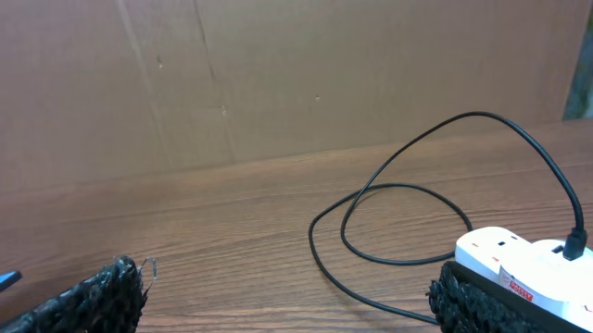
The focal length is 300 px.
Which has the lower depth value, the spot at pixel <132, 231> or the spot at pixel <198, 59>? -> The spot at pixel <132, 231> is nearer the lens.
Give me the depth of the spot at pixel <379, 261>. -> The spot at pixel <379, 261> sits about 13.4 inches away.
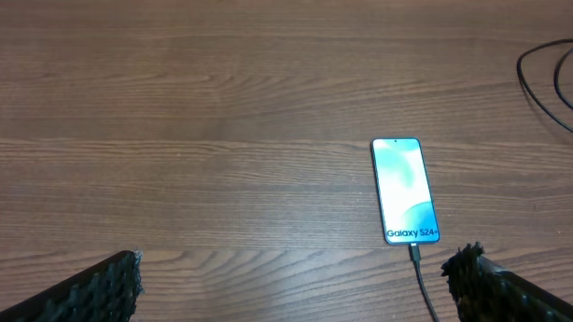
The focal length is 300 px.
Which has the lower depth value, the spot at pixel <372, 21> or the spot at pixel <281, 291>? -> The spot at pixel <281, 291> is nearer the lens.
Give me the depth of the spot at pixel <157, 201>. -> The spot at pixel <157, 201> sits about 16.8 inches away.
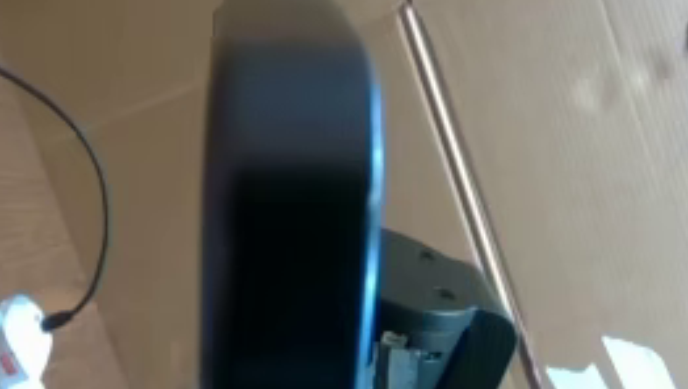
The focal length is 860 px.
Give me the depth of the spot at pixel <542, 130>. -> The spot at pixel <542, 130> sits about 39.2 inches away.
